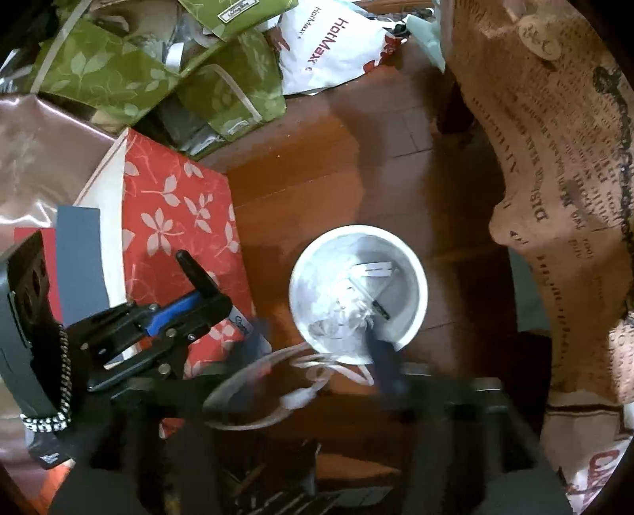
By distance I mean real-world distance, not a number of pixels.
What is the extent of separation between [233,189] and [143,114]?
319mm

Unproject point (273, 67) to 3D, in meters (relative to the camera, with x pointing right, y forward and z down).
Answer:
(-0.090, 0.467, -0.488)

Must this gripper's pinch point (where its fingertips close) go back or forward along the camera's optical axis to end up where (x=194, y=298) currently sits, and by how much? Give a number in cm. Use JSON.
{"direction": "forward", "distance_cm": 2.4}

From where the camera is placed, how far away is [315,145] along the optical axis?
537 millimetres

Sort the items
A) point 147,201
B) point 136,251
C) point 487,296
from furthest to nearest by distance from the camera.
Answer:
point 487,296
point 147,201
point 136,251

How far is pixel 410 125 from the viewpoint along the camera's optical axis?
0.46 m

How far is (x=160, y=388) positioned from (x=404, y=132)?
590 mm

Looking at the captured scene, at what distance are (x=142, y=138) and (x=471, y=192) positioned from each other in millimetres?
663

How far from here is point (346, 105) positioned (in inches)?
20.30

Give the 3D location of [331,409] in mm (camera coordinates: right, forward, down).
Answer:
(51, 498, 345)

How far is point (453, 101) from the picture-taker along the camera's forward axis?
302mm

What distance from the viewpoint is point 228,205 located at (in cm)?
57.9

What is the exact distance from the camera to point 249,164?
1.954 ft

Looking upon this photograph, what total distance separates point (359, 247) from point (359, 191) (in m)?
0.15

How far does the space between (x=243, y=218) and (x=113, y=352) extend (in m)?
0.51

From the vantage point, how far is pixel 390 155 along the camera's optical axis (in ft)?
1.57

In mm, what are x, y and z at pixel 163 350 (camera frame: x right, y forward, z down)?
(-76, 105, 46)

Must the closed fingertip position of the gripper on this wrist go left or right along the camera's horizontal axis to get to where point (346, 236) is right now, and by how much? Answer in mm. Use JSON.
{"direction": "right", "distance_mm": 50}

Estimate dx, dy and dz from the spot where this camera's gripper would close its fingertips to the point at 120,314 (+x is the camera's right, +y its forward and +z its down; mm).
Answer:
(-137, 5, 1)

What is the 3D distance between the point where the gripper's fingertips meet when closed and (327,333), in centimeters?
25.8

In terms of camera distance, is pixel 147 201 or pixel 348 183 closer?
pixel 147 201

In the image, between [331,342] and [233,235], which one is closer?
[331,342]

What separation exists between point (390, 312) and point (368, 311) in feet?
0.14

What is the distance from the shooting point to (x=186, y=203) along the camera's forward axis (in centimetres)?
42.7

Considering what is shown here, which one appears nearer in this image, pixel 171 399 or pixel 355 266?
pixel 171 399

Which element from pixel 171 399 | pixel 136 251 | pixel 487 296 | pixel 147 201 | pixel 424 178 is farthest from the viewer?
pixel 424 178

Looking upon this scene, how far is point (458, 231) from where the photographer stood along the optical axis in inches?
16.74
